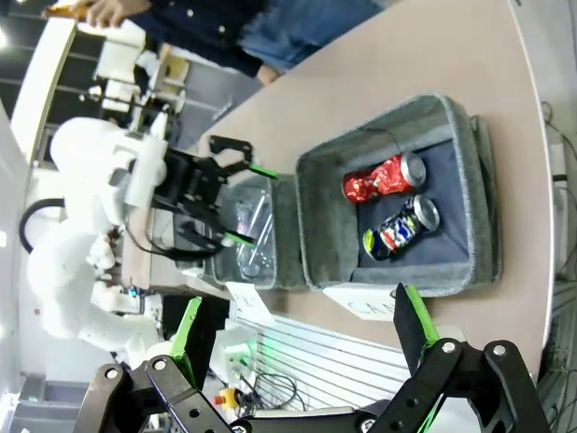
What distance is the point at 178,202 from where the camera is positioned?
0.41 m

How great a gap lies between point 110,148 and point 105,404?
0.38m

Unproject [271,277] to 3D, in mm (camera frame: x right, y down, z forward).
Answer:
(-37, 129, 710)

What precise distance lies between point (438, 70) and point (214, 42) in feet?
1.97

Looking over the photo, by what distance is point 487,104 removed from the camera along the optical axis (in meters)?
0.38

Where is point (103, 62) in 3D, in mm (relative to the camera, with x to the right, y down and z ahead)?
(-2617, -2177, 3937)

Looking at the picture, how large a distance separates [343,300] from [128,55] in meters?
4.97

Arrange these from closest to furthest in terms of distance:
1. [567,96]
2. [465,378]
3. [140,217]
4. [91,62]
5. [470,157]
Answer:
[465,378] < [470,157] < [567,96] < [140,217] < [91,62]

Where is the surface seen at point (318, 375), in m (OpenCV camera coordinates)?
(0.067, 0.357, 0.702)

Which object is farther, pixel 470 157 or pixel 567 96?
pixel 567 96

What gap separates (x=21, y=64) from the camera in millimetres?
3375

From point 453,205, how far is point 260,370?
0.74 m

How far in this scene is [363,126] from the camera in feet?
1.43

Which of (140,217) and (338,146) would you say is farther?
(140,217)

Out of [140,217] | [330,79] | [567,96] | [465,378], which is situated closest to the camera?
[465,378]

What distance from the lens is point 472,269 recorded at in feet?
1.00

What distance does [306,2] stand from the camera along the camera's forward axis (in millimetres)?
731

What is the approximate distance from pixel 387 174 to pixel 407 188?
0.113ft

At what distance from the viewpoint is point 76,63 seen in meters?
3.83

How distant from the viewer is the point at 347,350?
625 millimetres

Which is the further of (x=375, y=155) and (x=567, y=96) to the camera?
(x=567, y=96)

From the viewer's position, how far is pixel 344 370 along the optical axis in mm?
633

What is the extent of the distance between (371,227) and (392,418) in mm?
478
